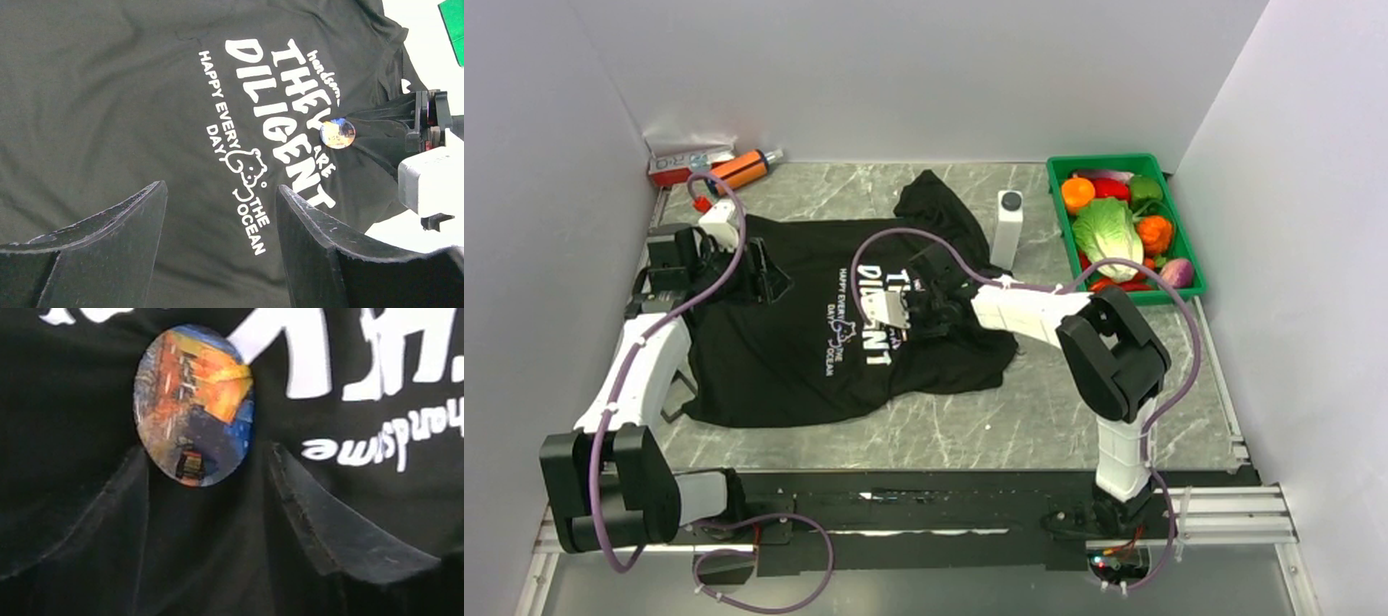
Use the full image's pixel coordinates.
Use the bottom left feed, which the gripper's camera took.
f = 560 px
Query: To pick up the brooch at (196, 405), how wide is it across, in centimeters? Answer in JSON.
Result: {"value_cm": 3.2}
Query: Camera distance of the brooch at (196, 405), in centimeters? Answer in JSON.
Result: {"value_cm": 14.4}
